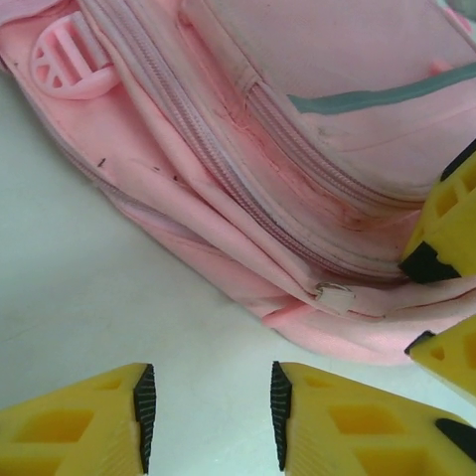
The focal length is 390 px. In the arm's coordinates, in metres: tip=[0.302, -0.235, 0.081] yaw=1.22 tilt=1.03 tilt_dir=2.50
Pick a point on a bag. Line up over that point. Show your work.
Bag: pixel (276, 137)
Spot straight below the gripper: (140, 409)
Error right in the image ~ 0.029 m
Error up in the image ~ 0.090 m
Image right, in the arm's axes = (cos(yaw), sin(yaw)) = (cos(1.22), sin(1.22)) = (0.344, 0.939)
Image up, in the arm's axes = (-sin(yaw), cos(yaw)) = (-0.939, 0.344)
Move = error right * image right + error up * image up = 0.029 * (0.344, 0.939) + 0.090 * (-0.939, 0.344) = (-0.075, 0.058) m
New position = tip + move = (0.302, -0.235) + (-0.075, 0.058) = (0.227, -0.177) m
Distance to move = sqrt((-0.075)**2 + 0.058**2) = 0.095 m
Already lined up (within 0.02 m)? 0.095 >= 0.02, so no
